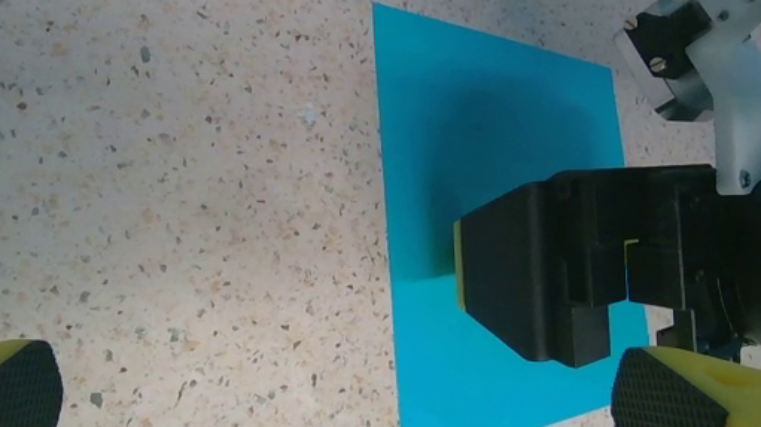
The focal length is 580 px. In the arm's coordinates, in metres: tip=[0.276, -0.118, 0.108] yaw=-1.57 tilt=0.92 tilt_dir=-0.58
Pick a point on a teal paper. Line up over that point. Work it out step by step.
Teal paper: pixel (484, 113)
Spot straight below the gripper: (140, 340)
Gap right in the picture ≈ 0.157 m
Gap up in the picture ≈ 0.102 m
Picture right, in the arm's axes = (cos(yaw), sin(yaw)) = (cos(-1.57), sin(-1.57)) = (0.001, -1.000)
Picture up, in the arm's axes = (-sin(yaw), cos(yaw)) = (1.000, 0.001)
Move = gap right * picture right + gap up * picture up = 0.157 * (0.001, -1.000) + 0.102 * (1.000, 0.001) = (0.102, -0.157) m
New position = tip + move = (0.276, -0.118) + (0.102, -0.157) = (0.378, -0.275) m
Distance to move = sqrt(0.102^2 + (-0.157)^2) = 0.187 m
Lined up to begin with (within 0.02 m)? 0.187 >= 0.02, so no
